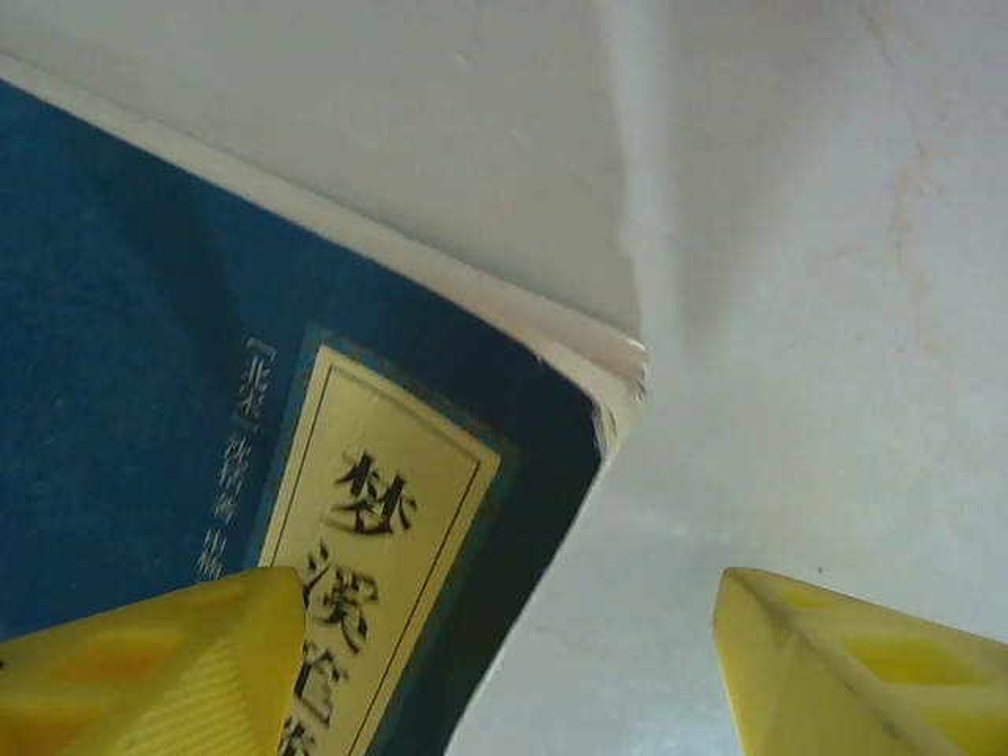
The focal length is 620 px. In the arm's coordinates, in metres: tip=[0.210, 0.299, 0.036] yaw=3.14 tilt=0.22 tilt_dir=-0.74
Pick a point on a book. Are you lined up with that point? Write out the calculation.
Book: pixel (175, 363)
Spot straight below the gripper: (523, 543)
Error right in the image ≈ -0.056 m
Error up in the image ≈ 0.033 m
Image right, in the arm's axes = (cos(yaw), sin(yaw)) = (cos(3.14), sin(3.14)) = (-1.000, 0.002)
Image up, in the arm's axes = (-sin(yaw), cos(yaw)) = (-0.002, -1.000)
Move = error right × image right + error up × image up = -0.056 × (-1.000, 0.002) + 0.033 × (-0.002, -1.000) = (0.056, -0.033) m
Goal = tip + move = (0.210, 0.299) + (0.056, -0.033) = (0.266, 0.266) m
Length of the move = √(0.056² + (-0.033)²) = 0.065 m
Lined up (within 0.02 m)? 0.065 ≥ 0.02, so no
